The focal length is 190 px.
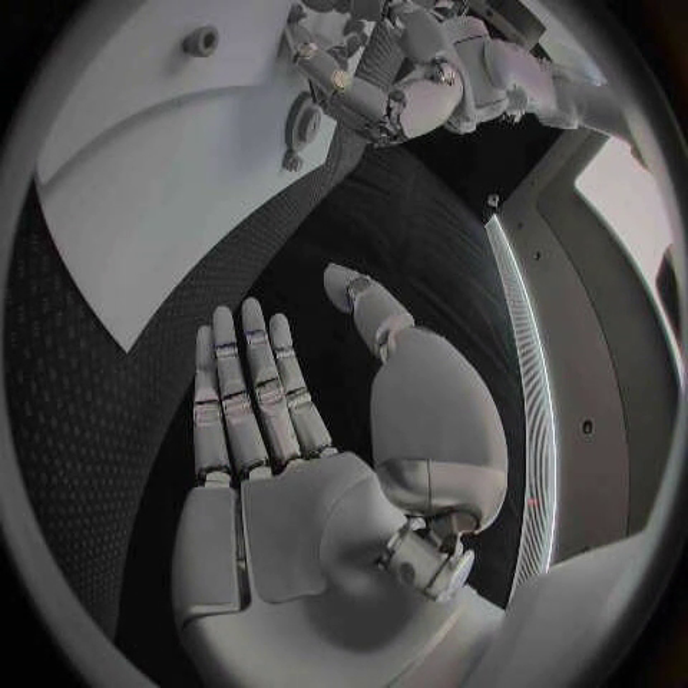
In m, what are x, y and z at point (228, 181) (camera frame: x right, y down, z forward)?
(-0.095, -0.112, 0.128)

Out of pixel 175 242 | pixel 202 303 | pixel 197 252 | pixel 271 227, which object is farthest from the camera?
pixel 271 227

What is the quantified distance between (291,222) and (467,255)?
1539 millimetres

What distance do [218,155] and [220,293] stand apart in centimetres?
14.3

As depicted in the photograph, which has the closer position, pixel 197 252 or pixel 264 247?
pixel 197 252

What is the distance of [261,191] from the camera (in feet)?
0.601

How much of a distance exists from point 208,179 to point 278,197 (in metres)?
0.156

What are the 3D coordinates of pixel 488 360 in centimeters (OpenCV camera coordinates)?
(93.0, 9.0, 98.3)

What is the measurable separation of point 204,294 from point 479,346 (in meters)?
1.305

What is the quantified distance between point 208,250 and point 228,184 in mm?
53

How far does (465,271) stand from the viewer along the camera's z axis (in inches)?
48.15

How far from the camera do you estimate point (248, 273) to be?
26.9 centimetres

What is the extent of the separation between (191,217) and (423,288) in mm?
1079

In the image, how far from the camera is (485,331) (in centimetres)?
106.7

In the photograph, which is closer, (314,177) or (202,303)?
(202,303)

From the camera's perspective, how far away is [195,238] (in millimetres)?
127

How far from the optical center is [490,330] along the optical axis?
1097 millimetres

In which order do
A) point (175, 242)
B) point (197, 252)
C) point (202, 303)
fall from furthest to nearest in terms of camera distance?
point (202, 303)
point (197, 252)
point (175, 242)

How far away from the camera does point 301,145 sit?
18.0cm

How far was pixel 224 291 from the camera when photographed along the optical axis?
0.224 metres

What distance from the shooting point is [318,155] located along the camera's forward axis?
0.274 meters

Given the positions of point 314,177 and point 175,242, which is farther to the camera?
point 314,177

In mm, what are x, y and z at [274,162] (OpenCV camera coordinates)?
(-72, -162, 173)
